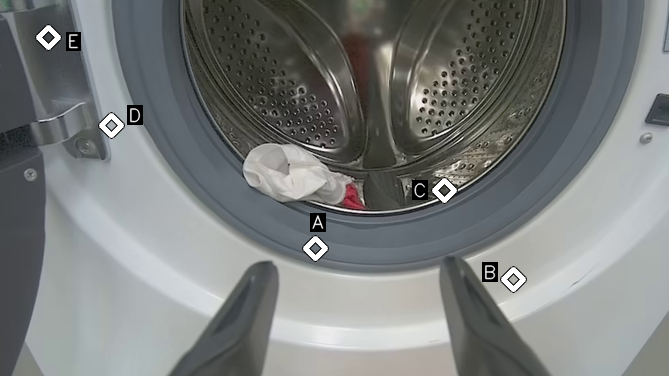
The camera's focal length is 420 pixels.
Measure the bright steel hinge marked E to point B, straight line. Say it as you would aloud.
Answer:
Thirty-eight centimetres
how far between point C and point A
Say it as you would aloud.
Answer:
Fourteen centimetres
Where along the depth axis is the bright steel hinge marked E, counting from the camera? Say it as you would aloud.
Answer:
Twenty-six centimetres
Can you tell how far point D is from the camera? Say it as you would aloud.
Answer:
Thirty centimetres
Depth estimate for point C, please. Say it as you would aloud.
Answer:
Forty centimetres
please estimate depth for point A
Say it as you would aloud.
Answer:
Thirty-seven centimetres
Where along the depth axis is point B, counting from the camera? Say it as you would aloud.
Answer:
Thirty-six centimetres
